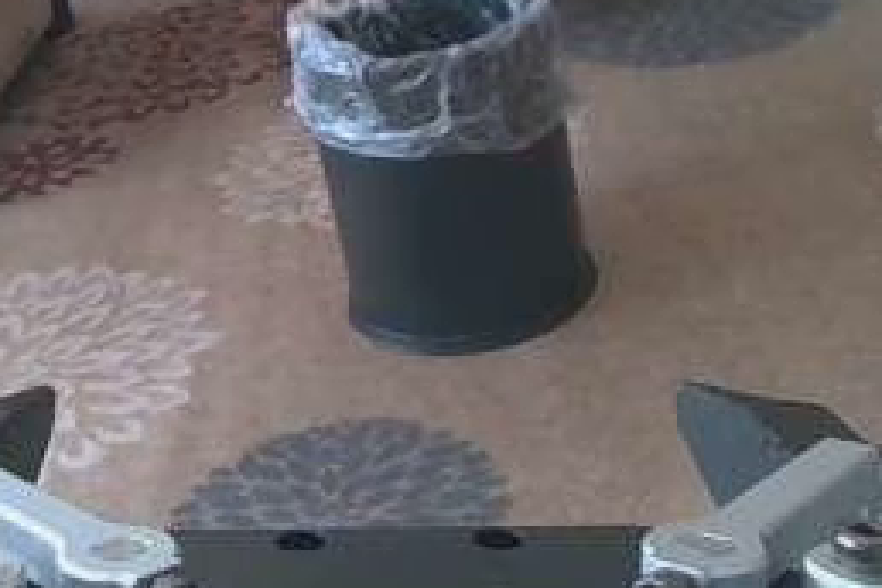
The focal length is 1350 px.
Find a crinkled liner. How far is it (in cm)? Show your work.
Location: (435, 66)
Edges: (297, 74), (556, 56)
Size in the image = √((556 − 297)² + (74 − 56)²) = 260 px
Real size ≈ 21.2 cm
Depth = focal length × real size / size in the image = 1350 × 21.2 / 260 = 110.1 cm
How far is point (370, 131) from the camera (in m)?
1.090
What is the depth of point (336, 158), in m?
1.124
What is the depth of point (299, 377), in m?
1.168
